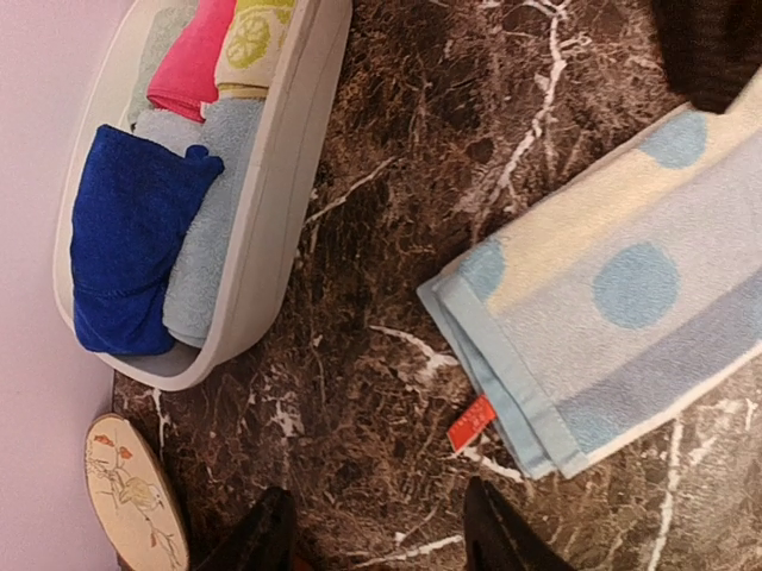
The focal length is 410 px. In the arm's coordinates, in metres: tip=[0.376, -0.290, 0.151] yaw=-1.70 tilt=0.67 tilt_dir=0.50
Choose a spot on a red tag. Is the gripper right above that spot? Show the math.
Red tag: at (480, 413)
Going straight down, the gripper lands at: (478, 410)
Error right in the picture ≈ 0.000 m
Error up in the picture ≈ -0.001 m
Picture right, in the arm's axes = (cos(yaw), sin(yaw)) = (cos(-1.70), sin(-1.70)) = (-0.129, -0.992)
Picture up, in the arm's axes = (-sin(yaw), cos(yaw)) = (0.992, -0.129)
Move = error right × picture right + error up × picture up = 0.000 × (-0.129, -0.992) + (-0.001) × (0.992, -0.129) = (-0.001, 0.000) m
New position = tip + move = (0.376, -0.290) + (-0.001, 0.000) = (0.375, -0.290) m
Length of the move = √((-0.001)² + 0.000²) = 0.001 m
Lined up (within 0.02 m)? 0.001 < 0.02, so yes
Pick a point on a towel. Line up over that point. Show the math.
Towel: at (141, 193)
Going straight down, the gripper lands at: (478, 410)
Error right in the picture ≈ -0.163 m
Error up in the picture ≈ 0.122 m
Picture right, in the arm's axes = (cos(yaw), sin(yaw)) = (cos(-1.70), sin(-1.70)) = (-0.129, -0.992)
Picture up, in the arm's axes = (-sin(yaw), cos(yaw)) = (0.992, -0.129)
Move = error right × picture right + error up × picture up = -0.163 × (-0.129, -0.992) + 0.122 × (0.992, -0.129) = (0.142, 0.146) m
New position = tip + move = (0.376, -0.290) + (0.142, 0.146) = (0.518, -0.144) m
Length of the move = √(0.142² + 0.146²) = 0.204 m
Lined up before the move (within 0.02 m)? 0.204 ≥ 0.02, so no
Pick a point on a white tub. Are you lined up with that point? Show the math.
White tub: at (303, 89)
Going straight down, the gripper lands at: (478, 410)
Error right in the picture ≈ -0.080 m
Error up in the picture ≈ 0.181 m
Picture right, in the arm's axes = (cos(yaw), sin(yaw)) = (cos(-1.70), sin(-1.70)) = (-0.129, -0.992)
Picture up, in the arm's axes = (-sin(yaw), cos(yaw)) = (0.992, -0.129)
Move = error right × picture right + error up × picture up = -0.080 × (-0.129, -0.992) + 0.181 × (0.992, -0.129) = (0.190, 0.056) m
New position = tip + move = (0.376, -0.290) + (0.190, 0.056) = (0.566, -0.234) m
Length of the move = √(0.190² + 0.056²) = 0.198 m
Lined up (within 0.02 m)? 0.198 ≥ 0.02, so no
